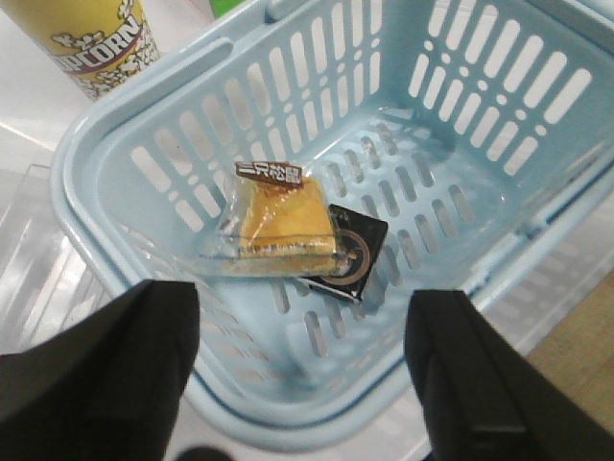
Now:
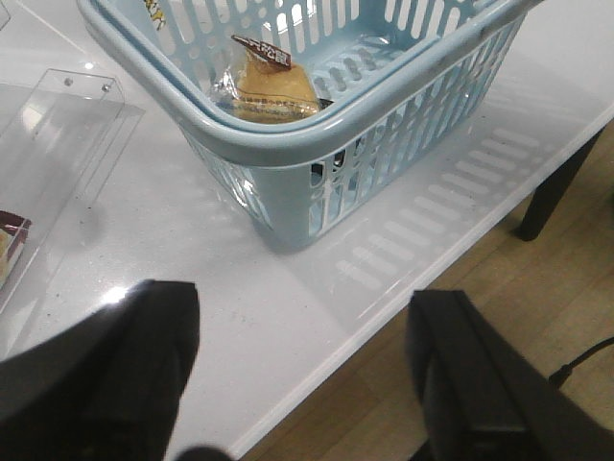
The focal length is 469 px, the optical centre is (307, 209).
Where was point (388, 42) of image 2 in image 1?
[411, 116]
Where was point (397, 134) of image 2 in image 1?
hidden
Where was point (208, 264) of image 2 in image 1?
hidden
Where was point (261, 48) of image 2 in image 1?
[269, 172]
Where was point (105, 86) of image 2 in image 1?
hidden
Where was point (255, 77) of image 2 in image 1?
[264, 213]
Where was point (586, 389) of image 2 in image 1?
[597, 388]
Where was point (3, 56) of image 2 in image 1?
out of view
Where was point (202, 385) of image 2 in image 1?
out of view
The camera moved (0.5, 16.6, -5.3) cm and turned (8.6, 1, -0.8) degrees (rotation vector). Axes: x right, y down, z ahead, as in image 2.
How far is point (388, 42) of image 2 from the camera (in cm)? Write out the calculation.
Same point in image 1: (411, 116)
Lens distortion: small
Without the rotation = (411, 116) rotated by (-8.6, -1, 0.8) degrees = (401, 189)
Parallax in y = 189 - 42 = 147 px
Pixels from centre = 189 - 209 = -20 px
Depth = (focal length * move down - pixels from centre * move ahead) / parallax = (469 * 16.6 - (-20) * (-5.3)) / 147 = (7785.4 - 106) / 147 = 7679.4 / 147 = 52.2 cm
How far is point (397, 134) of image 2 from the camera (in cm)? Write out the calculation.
Same point in image 1: hidden, so can't triangulate
Depth ~ 35.6 cm
